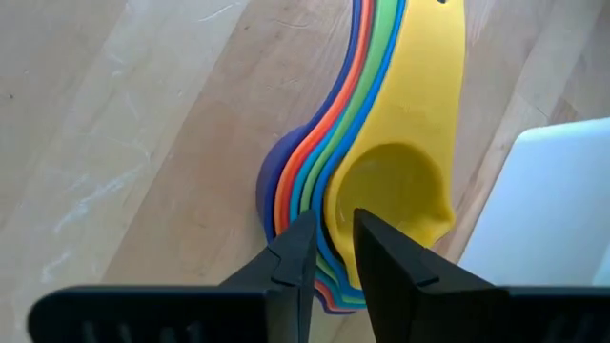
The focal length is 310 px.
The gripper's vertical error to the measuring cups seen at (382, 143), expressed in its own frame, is 2.7 cm up.
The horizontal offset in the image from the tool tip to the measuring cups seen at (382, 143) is 1.8 cm to the right.
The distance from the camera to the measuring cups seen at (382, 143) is 11.5 cm.
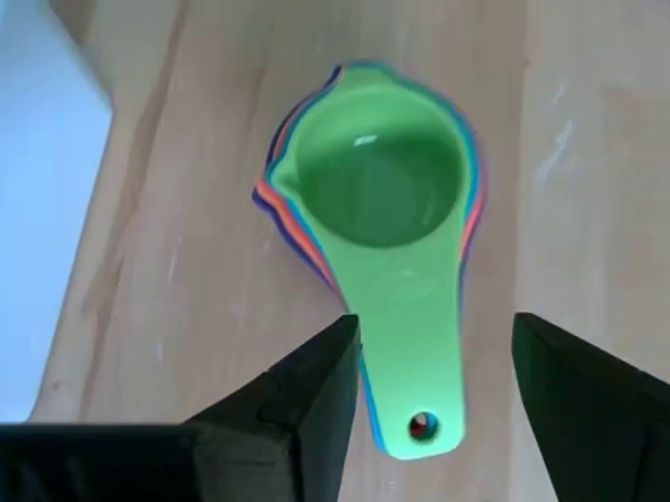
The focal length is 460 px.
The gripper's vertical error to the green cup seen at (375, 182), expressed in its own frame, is 1.9 cm up.
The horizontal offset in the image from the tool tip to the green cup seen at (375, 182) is 1.7 cm to the left.
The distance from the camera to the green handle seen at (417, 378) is 14.6 cm.
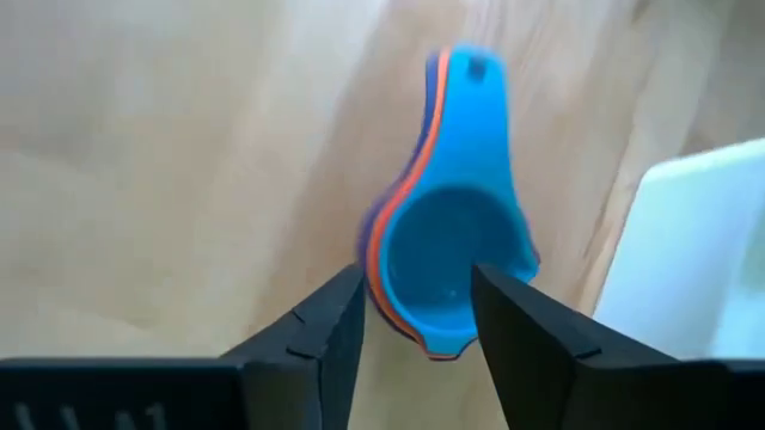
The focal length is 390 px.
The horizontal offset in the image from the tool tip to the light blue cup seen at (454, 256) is 2.4 cm to the right.
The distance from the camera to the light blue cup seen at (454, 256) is 19.2 cm.
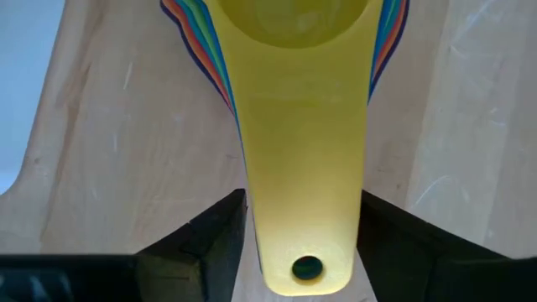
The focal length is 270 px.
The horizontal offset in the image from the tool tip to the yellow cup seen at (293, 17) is 0.6 cm to the left.
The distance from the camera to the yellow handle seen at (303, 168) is 6.9 cm.
